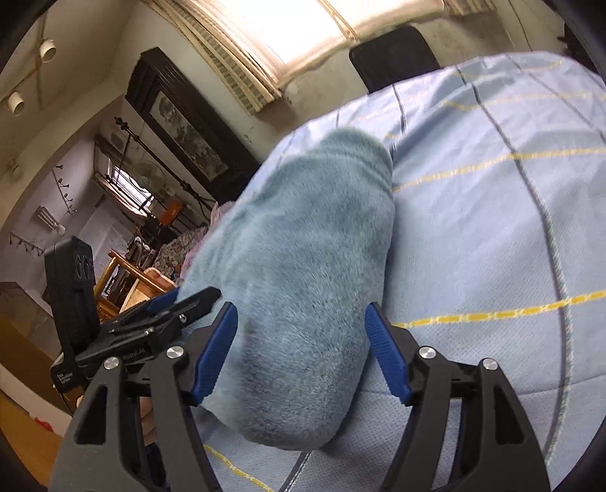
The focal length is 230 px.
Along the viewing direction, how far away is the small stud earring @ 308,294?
Small stud earring not visible
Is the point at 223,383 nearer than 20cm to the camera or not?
Yes
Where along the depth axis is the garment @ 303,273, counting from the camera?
13.6cm
